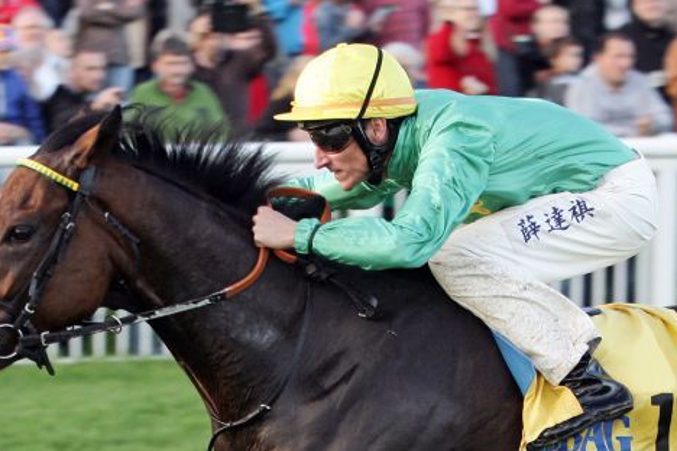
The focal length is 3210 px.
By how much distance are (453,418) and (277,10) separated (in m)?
11.8

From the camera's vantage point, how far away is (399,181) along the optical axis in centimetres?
856

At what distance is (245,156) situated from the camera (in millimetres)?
8436

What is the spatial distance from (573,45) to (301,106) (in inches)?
397

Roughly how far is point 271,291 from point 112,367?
700 centimetres

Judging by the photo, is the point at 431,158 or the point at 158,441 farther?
the point at 158,441

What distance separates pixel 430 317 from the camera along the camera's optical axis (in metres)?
8.28

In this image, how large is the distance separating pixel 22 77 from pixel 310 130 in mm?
8853

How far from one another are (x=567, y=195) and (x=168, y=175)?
3.55ft

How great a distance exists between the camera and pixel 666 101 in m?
18.6

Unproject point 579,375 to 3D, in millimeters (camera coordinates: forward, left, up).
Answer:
(8152, -612, -380)

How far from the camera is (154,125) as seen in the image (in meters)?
8.33

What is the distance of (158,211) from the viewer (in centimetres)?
797

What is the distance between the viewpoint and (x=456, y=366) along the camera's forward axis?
26.9 feet

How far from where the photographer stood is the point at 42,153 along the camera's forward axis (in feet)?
25.9

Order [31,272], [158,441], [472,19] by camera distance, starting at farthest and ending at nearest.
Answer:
[472,19] > [158,441] > [31,272]

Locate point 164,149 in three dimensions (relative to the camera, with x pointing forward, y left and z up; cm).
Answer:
(824, 45, 20)

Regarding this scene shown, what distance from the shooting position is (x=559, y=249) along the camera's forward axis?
27.6 ft

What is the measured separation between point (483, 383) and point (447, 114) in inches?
27.6

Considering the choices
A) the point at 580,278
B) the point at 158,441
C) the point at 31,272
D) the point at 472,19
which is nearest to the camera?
the point at 31,272

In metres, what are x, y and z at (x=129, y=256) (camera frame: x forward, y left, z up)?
(7.93, 0.52, -0.08)

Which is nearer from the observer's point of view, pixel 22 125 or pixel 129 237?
pixel 129 237

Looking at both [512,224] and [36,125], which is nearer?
[512,224]
